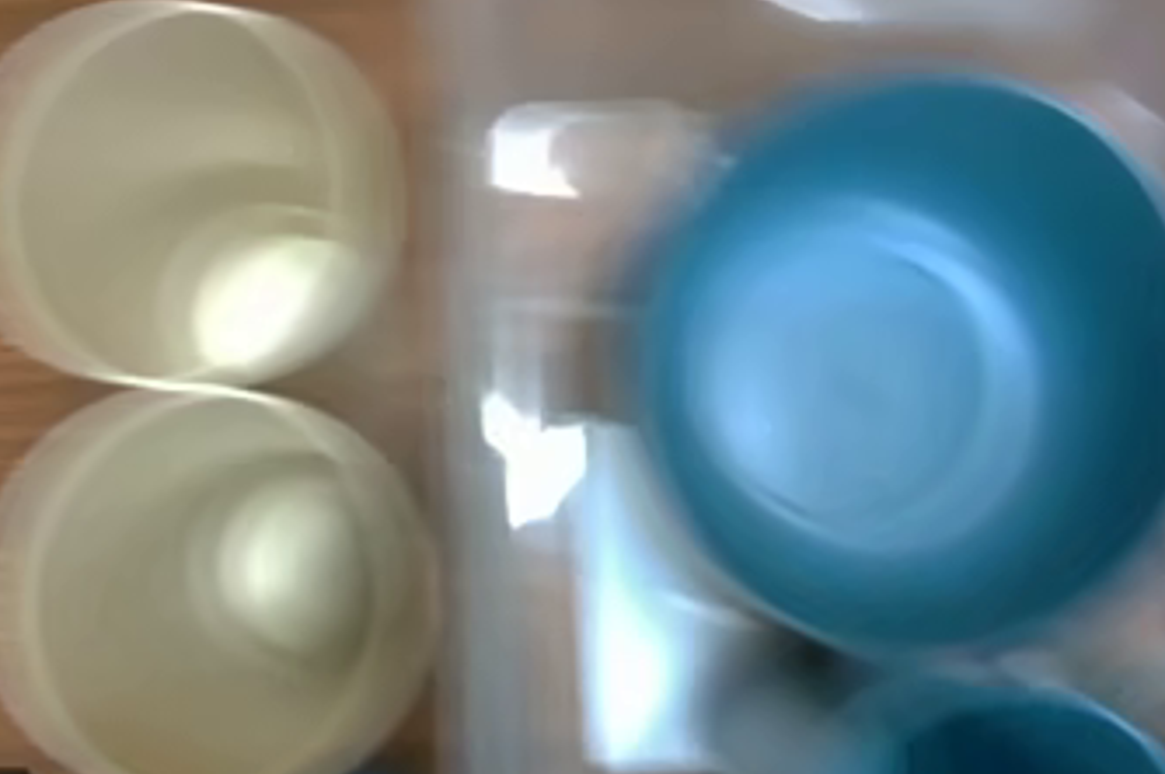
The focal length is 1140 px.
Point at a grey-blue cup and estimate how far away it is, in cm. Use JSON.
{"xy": [933, 346], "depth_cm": 37.6}
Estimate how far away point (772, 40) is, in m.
0.35
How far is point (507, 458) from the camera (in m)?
0.41
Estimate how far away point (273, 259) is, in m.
0.40
